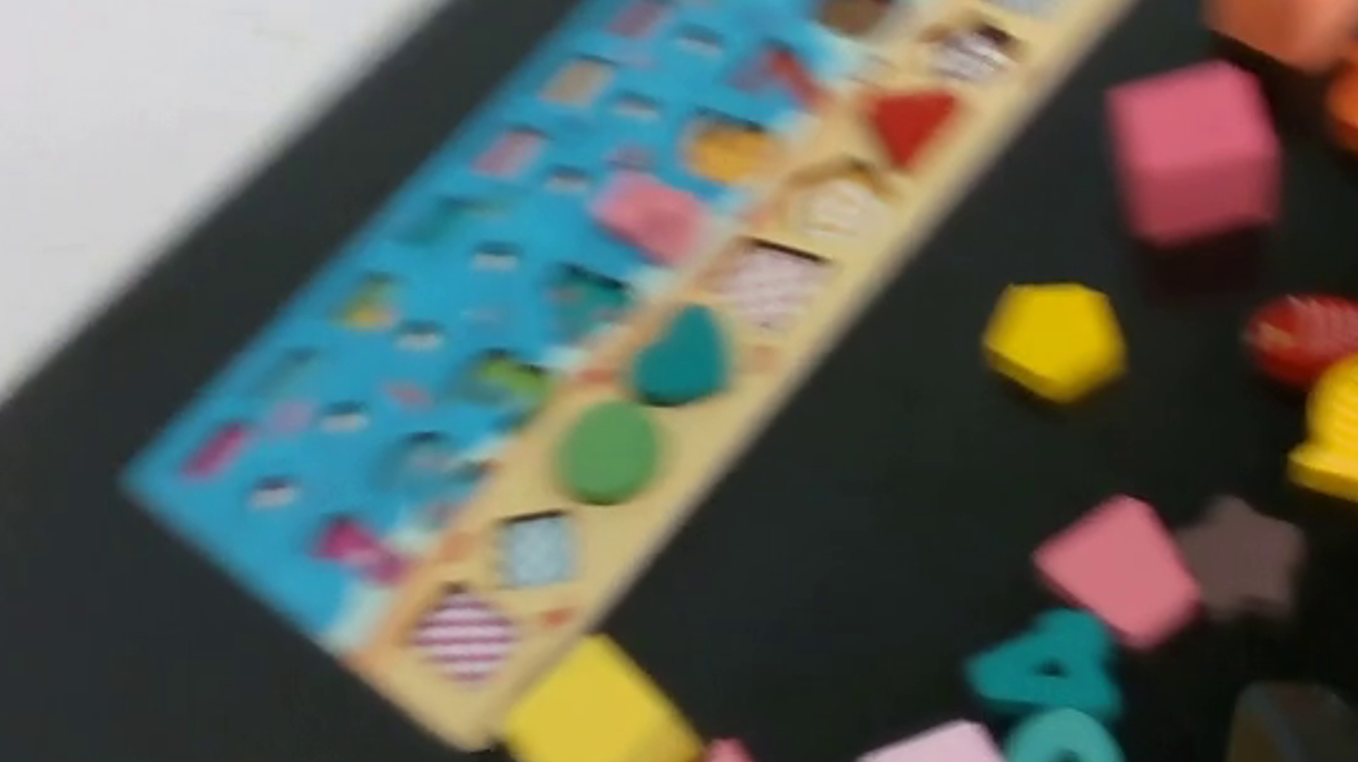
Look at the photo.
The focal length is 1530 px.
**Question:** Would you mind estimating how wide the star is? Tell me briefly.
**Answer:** Around 1.2in, I'd say.

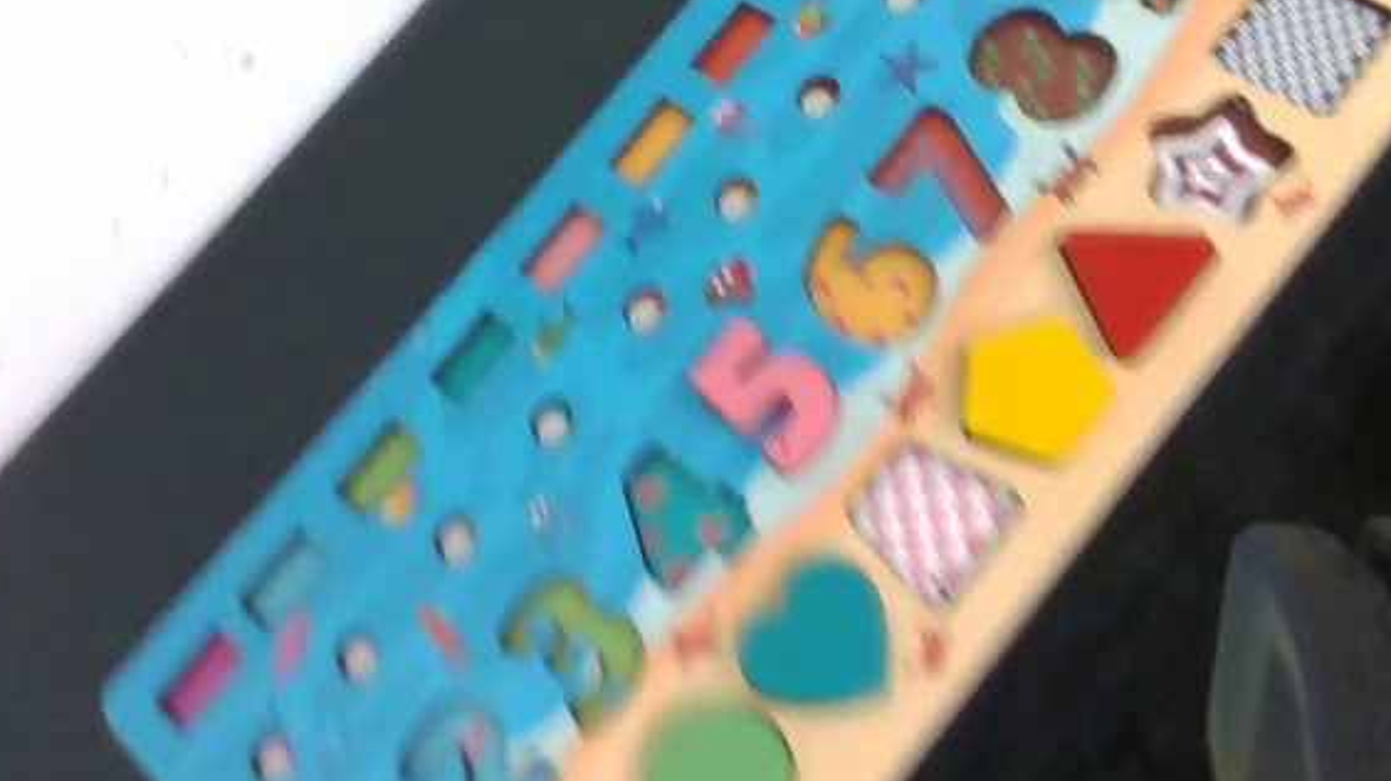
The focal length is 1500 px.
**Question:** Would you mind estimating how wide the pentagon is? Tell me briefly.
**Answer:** Around 1.3in, I'd say.

